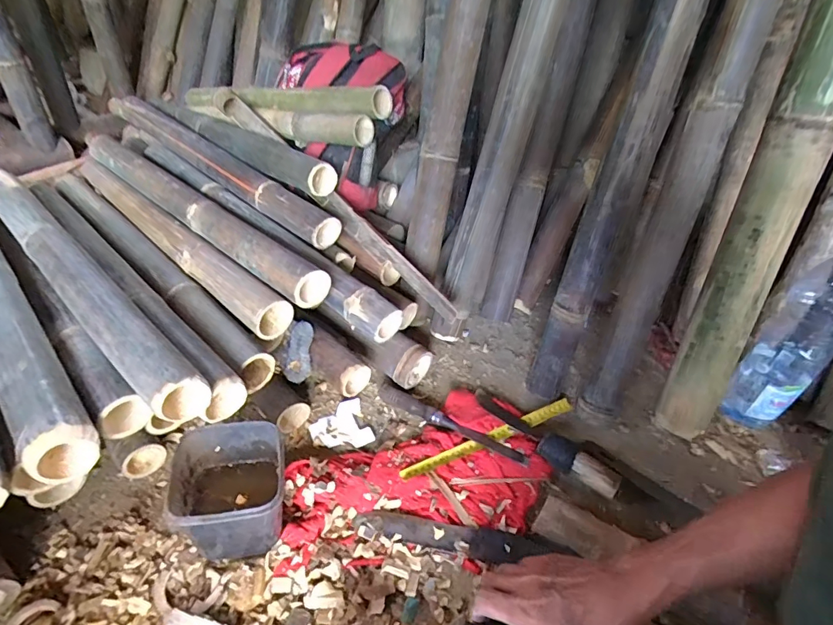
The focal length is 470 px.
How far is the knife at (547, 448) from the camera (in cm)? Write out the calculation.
Edge pixels: (475, 398), (620, 485)
True size across the line of sight: about 24.6 cm
Size in the image = sqrt((620 - 475)^2 + (485 - 398)^2) = 169 px
Depth = focal length * true size / size in the image = 470 * 24.6 / 169 = 68.4 cm
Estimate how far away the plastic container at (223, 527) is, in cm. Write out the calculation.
Edge pixels: (223, 423), (223, 560)
True size across the line of sight: about 15.7 cm
Size in the image = 560 - 423 = 137 px
Depth = focal length * true size / size in the image = 470 * 15.7 / 137 = 53.9 cm
